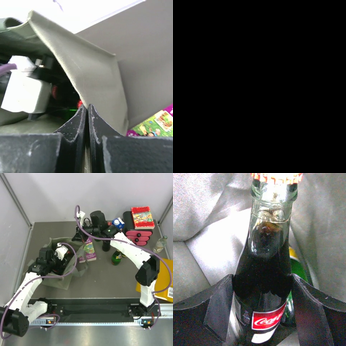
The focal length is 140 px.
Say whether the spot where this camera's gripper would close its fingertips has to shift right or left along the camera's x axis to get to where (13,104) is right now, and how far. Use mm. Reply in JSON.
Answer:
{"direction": "left", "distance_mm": 90}

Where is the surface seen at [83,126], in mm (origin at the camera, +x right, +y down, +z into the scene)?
(-2, 25, 88)

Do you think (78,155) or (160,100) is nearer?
(78,155)

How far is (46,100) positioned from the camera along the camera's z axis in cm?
18.6

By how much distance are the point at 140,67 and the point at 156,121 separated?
173mm

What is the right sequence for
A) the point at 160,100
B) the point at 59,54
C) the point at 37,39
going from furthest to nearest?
the point at 160,100 > the point at 37,39 > the point at 59,54

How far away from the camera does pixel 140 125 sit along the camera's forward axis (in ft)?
1.207

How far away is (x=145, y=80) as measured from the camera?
1.394 feet

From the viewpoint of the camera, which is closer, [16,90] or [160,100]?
[16,90]

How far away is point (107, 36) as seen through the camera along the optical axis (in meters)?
0.530

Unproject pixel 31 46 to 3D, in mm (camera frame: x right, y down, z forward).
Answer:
(-80, -57, 207)

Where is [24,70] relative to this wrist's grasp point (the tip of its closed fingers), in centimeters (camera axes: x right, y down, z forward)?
(-7.6, -4.0, 2.2)

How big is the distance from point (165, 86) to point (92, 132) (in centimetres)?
39.2

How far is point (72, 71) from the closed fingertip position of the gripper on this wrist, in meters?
0.043

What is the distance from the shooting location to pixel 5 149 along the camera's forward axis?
0.107 feet

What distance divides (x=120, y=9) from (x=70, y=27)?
22.7 cm

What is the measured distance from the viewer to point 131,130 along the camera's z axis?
0.371 m

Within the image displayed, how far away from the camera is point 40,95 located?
17.3 centimetres

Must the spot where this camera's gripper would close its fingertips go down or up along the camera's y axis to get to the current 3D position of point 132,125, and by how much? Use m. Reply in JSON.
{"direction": "down", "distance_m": 0.088}

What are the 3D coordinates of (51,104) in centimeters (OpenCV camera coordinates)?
(-7.2, 3.7, 29.6)

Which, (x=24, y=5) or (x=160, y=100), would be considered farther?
(x=24, y=5)

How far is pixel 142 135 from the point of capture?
0.357 meters

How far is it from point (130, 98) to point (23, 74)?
328mm

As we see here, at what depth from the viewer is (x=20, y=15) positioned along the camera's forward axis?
21.31 inches

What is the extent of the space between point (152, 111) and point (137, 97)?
5.6cm

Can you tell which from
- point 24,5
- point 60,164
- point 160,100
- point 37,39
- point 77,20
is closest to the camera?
point 60,164

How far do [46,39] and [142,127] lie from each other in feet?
1.061
